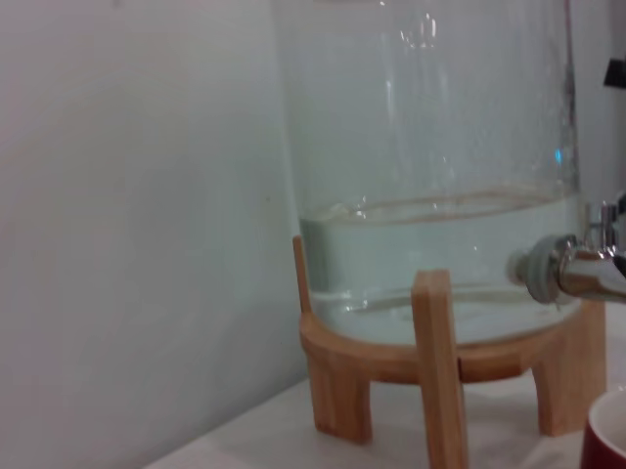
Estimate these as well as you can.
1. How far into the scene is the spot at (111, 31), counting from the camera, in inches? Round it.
15 in.
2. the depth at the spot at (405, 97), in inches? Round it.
11 in.
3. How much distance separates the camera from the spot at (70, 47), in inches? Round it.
14 in.
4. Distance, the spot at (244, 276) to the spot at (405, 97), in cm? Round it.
24 cm.
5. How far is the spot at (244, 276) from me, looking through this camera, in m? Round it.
0.46 m.
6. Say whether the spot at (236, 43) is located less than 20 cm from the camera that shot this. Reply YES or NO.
NO.
